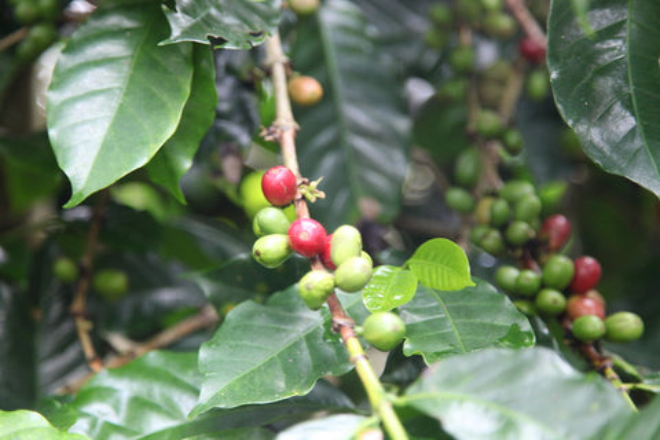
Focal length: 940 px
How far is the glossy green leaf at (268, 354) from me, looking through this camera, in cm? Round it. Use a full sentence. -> Measured from the camera, the glossy green leaf at (268, 354) is 34 cm away.
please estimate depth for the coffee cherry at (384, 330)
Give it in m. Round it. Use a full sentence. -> The distance from the camera to the coffee cherry at (384, 330) is 0.30 m.
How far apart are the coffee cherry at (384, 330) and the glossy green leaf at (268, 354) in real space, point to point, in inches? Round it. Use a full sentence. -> The actual distance between the coffee cherry at (384, 330) and the glossy green leaf at (268, 354) is close to 2 in.
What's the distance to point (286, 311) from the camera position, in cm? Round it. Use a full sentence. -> The distance from the camera to point (286, 311) is 36 cm.
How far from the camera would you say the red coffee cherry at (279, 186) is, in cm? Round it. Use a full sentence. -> In this image, the depth of the red coffee cherry at (279, 186) is roughly 34 cm.
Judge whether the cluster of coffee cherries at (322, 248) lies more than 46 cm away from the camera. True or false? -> false
